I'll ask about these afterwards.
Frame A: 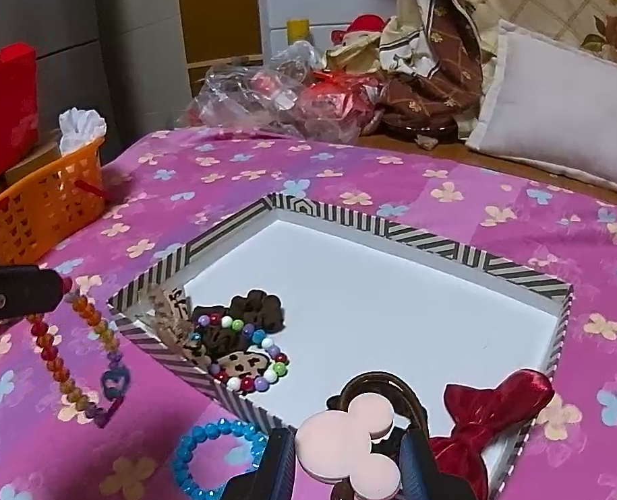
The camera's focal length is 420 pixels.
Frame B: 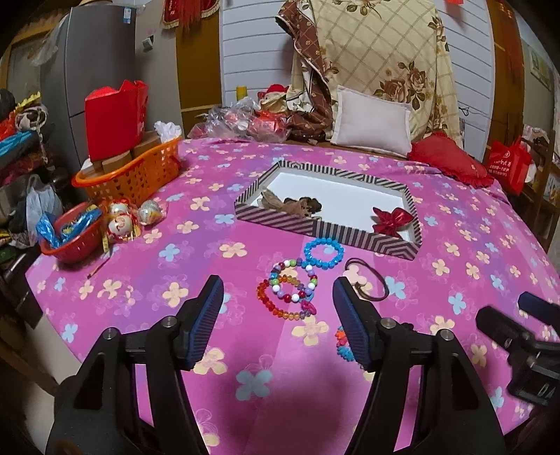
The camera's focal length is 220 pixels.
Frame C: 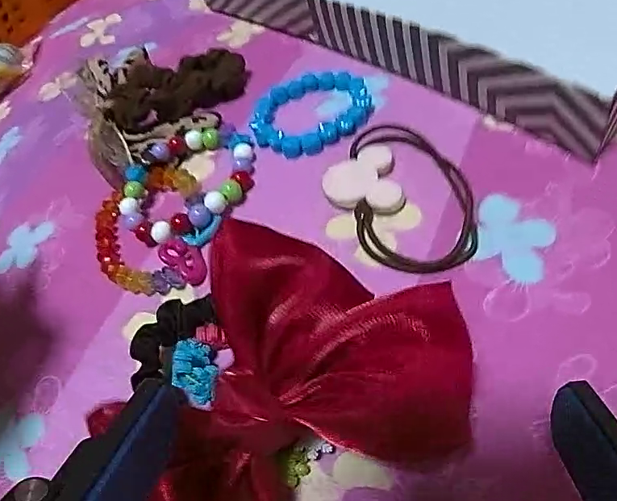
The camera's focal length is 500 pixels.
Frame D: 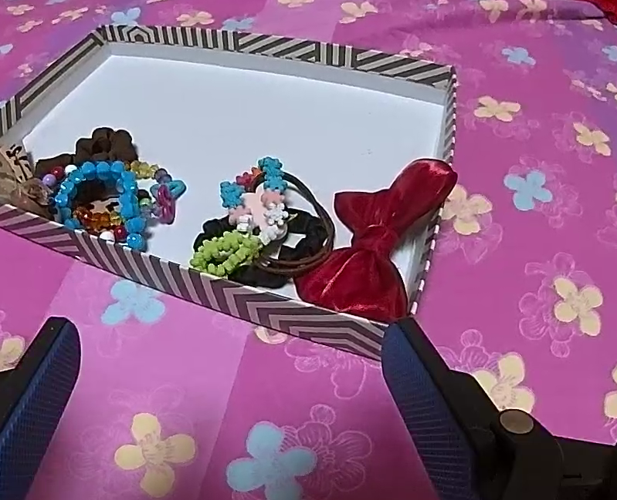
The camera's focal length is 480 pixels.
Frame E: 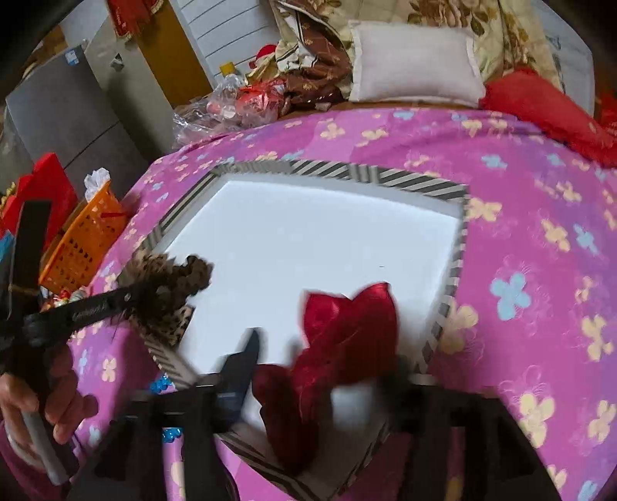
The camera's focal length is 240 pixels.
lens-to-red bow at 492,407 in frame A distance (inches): 8.6
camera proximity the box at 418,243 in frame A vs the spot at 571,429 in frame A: spot at 571,429 in frame A
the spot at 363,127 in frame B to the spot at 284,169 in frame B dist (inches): 24.0
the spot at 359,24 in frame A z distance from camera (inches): 39.5
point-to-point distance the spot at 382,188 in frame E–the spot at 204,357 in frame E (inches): 8.4
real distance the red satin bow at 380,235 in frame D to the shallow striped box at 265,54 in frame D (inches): 8.2
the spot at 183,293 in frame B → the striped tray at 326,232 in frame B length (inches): 9.2
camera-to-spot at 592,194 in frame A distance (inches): 25.3
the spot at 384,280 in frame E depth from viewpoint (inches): 6.6
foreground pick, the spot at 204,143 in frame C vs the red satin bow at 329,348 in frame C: red satin bow at 329,348 in frame C
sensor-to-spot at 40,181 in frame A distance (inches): 19.1
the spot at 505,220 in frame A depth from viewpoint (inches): 18.0
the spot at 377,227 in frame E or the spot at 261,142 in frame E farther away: spot at 261,142 in frame E
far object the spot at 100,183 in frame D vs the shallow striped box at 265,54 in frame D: shallow striped box at 265,54 in frame D
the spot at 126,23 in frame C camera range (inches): 15.4
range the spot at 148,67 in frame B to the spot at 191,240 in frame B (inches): 65.4
